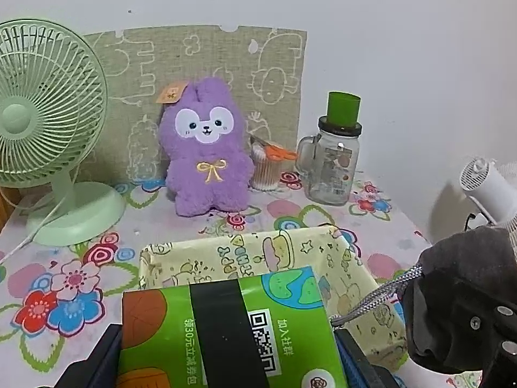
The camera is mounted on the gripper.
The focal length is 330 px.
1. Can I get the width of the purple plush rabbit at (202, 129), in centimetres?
12.2 centimetres.
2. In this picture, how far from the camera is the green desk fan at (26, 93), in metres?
0.284 metres.
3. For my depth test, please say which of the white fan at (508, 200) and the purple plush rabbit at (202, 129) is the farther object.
The white fan.
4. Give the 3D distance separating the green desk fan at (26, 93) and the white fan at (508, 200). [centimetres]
90.5 centimetres.
